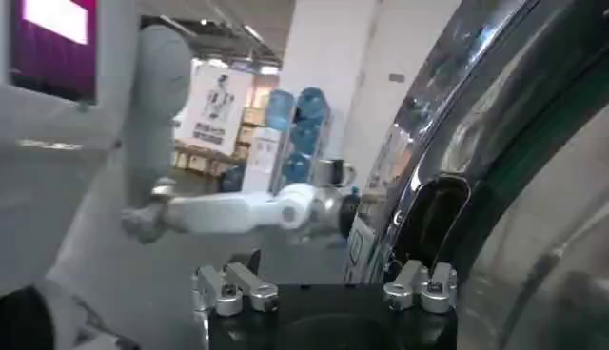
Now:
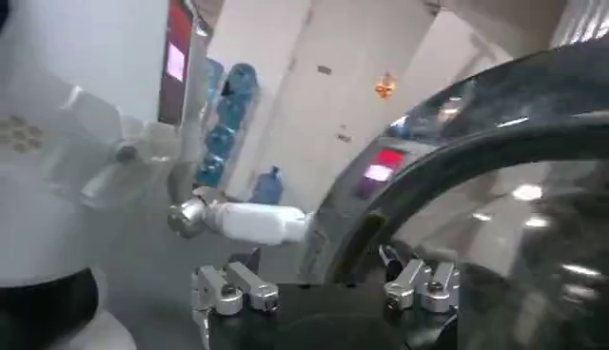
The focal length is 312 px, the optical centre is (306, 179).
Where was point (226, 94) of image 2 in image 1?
[298, 121]
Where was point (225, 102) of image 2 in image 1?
[296, 129]
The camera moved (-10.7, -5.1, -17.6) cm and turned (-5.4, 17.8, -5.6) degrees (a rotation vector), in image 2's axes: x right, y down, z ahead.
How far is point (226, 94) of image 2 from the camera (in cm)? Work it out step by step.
Same point in image 1: (298, 121)
Lens distortion: small
Without the rotation = (298, 121) rotated by (5.4, -17.8, 5.6) degrees = (204, 80)
Parallax in x = 204 - 226 = -22 px
Pixels from centre = 204 - 306 = -102 px
Depth = (focal length * move right - pixels from centre * move ahead) / parallax = (312 * (-10.7) - (-102) * (-17.6)) / (-22) = (-3338.4 - 1795.2) / (-22) = -5133.6 / (-22) = 233.3 cm
